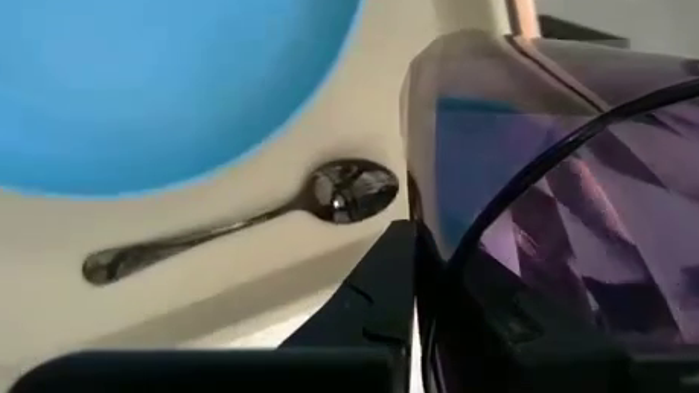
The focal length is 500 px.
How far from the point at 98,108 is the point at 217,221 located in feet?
0.262

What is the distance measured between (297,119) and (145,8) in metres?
0.089

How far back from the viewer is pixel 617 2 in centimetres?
117.3

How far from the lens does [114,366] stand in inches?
1.47

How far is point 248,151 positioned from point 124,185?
0.060 metres

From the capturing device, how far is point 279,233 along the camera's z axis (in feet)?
0.928

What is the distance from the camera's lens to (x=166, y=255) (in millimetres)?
273

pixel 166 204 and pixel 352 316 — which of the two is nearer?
pixel 352 316

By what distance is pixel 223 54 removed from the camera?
0.247 metres

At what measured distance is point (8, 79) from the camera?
0.233 metres

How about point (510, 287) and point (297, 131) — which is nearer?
point (510, 287)

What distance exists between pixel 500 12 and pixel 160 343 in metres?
0.258

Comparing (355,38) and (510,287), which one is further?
(355,38)

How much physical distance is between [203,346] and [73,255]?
8.0 centimetres

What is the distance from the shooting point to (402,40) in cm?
26.5

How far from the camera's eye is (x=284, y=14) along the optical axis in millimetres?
247

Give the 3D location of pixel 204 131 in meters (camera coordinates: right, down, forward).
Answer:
(-0.072, -0.033, 0.254)

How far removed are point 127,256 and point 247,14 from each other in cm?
13.9

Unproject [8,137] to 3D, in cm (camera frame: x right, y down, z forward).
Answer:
(-15.6, -2.7, 23.6)

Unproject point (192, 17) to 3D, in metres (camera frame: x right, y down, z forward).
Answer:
(-0.075, -0.086, 0.240)

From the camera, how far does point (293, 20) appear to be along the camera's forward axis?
24.9cm
